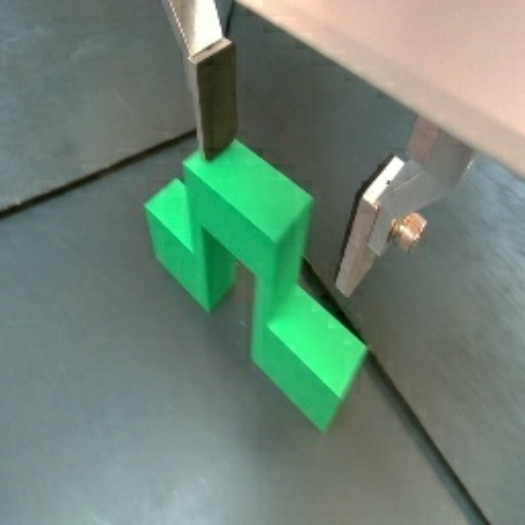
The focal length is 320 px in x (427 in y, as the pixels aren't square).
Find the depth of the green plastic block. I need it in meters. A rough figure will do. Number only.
0.16
